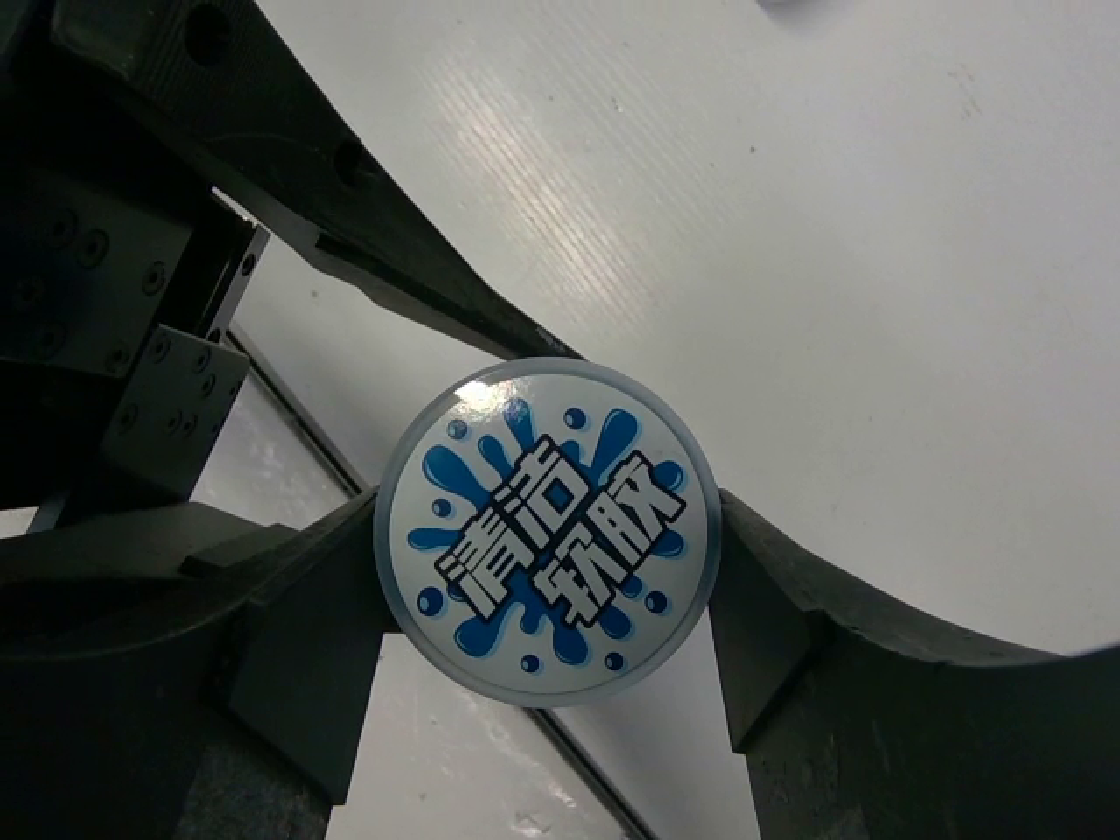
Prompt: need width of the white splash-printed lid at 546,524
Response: 6 cm

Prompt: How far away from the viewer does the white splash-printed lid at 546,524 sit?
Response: 12 cm

